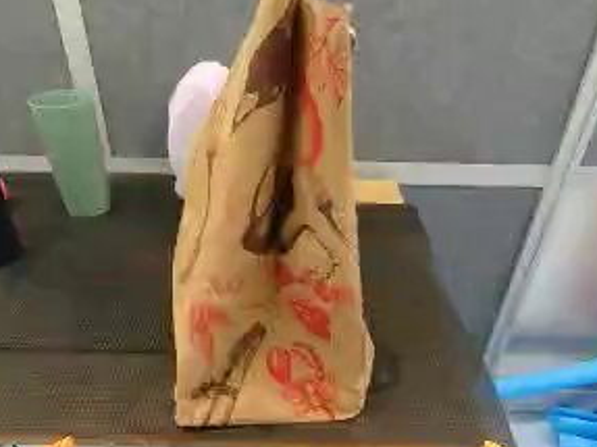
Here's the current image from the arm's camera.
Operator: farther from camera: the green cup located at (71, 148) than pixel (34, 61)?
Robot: no
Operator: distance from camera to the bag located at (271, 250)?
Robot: 374 millimetres
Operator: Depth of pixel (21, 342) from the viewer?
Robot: 530 millimetres
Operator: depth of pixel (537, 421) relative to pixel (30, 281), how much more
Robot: 594 millimetres
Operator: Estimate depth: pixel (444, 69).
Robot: 936 millimetres
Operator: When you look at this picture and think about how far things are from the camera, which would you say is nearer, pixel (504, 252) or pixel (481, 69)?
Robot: pixel (481, 69)
